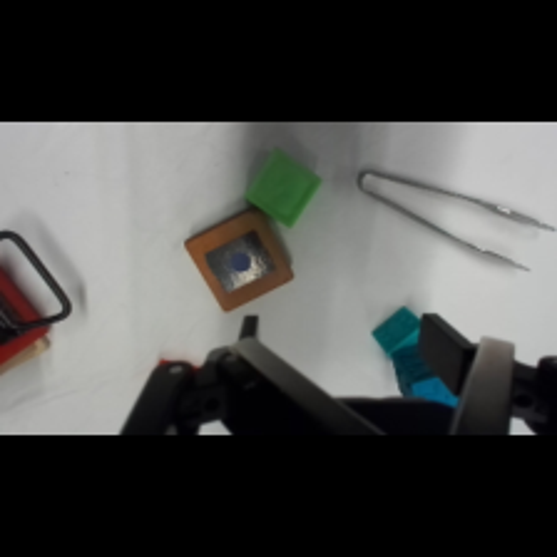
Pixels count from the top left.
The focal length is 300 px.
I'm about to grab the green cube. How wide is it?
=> 2.1 inches
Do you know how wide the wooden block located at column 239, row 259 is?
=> 3.5 inches
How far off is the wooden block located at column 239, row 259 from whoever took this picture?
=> 12.7 inches
